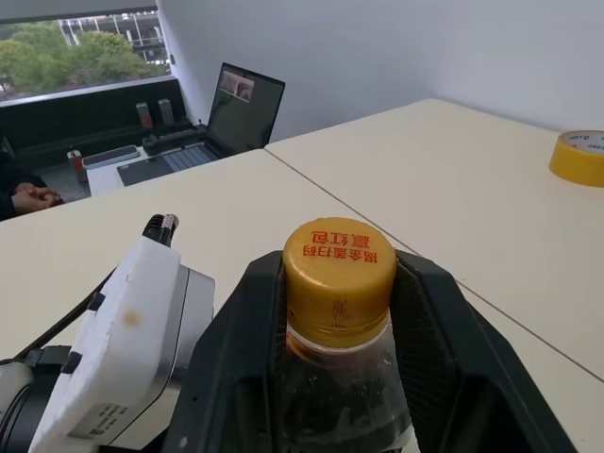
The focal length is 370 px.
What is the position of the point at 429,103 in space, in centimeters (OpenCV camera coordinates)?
(27.0, -25.7, 76.7)

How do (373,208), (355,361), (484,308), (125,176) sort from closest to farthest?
(355,361), (484,308), (373,208), (125,176)

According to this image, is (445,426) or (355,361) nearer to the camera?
(445,426)

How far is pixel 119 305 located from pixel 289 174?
45.9cm

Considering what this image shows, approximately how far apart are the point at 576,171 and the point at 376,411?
19.77 inches

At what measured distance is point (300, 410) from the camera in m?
0.099

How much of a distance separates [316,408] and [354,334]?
0.027m

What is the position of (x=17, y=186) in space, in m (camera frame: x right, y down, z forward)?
(-0.816, -0.118, 1.057)

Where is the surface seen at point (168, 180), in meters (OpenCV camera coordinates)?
(-0.194, -0.069, 0.548)

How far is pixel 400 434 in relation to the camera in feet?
0.343

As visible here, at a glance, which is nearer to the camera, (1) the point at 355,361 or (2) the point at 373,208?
(1) the point at 355,361

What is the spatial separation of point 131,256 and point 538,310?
1.029ft

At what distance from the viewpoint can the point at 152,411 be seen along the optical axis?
0.096 metres

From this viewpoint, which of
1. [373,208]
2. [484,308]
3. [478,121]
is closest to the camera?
[484,308]

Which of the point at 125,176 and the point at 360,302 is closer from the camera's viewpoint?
the point at 360,302

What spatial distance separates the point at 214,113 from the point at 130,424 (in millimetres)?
998

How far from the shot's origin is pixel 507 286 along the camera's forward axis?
0.323 m

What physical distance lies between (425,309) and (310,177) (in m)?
0.464

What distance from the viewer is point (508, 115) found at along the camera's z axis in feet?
2.170

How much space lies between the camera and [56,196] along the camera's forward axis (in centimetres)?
103.7

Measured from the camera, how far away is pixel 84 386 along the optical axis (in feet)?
0.276

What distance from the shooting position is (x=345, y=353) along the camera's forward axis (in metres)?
0.091

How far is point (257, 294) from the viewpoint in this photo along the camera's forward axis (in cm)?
7.2
